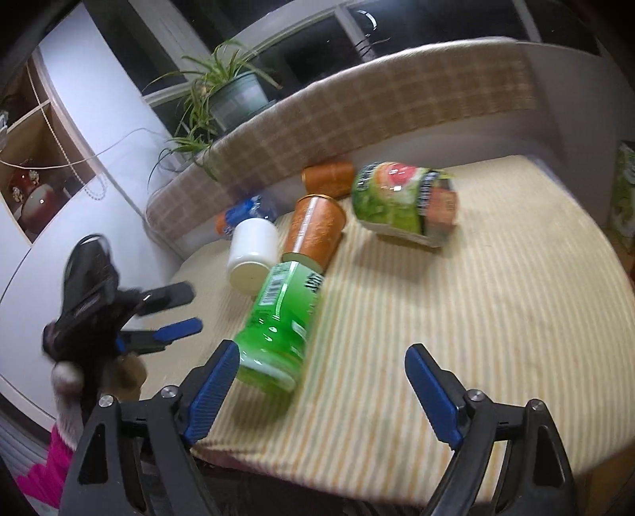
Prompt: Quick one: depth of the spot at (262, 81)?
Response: 0.465 m.

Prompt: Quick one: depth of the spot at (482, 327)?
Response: 0.166 m.

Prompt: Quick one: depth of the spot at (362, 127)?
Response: 0.338 m.

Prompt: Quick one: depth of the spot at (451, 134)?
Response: 0.310 m.

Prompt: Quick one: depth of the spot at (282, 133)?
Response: 0.366 m.

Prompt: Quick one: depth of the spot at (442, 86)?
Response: 0.252 m.

